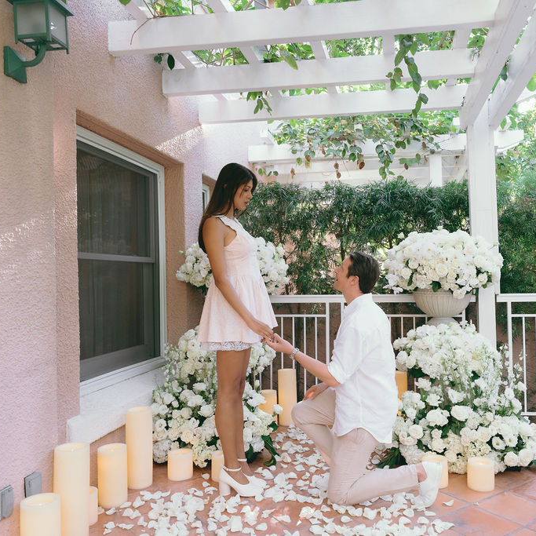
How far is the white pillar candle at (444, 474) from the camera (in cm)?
263.5
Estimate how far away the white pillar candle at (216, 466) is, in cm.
267.8
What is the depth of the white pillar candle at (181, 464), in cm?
272.9
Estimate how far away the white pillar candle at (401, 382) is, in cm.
362.1
